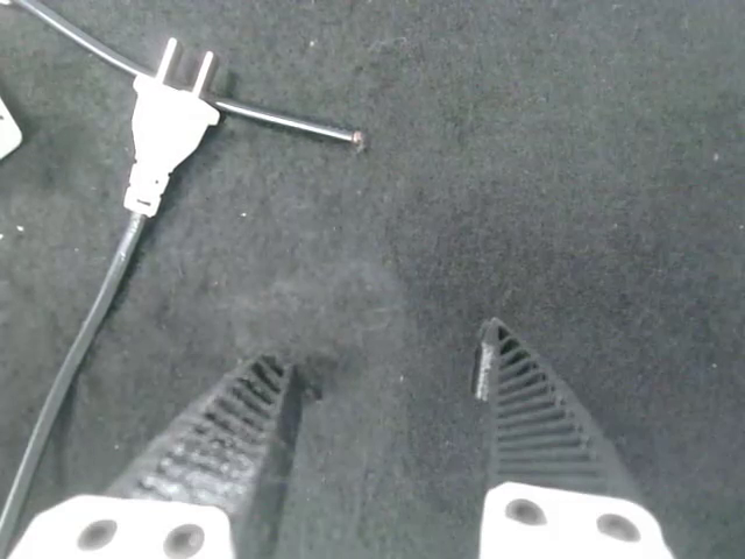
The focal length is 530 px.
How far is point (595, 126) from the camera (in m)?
0.154
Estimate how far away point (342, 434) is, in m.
0.159
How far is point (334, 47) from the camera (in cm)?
16.5
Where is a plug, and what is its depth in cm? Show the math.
Position in the image: (171, 119)
Edge pixels: (131, 125), (204, 131)
Apparent span = √((204 - 131)² + (131 - 125)²) = 73 px
Physical span ≈ 2.2 cm
Depth = focal length × physical span / apparent span = 530 × 2.2 / 73 = 16.0 cm
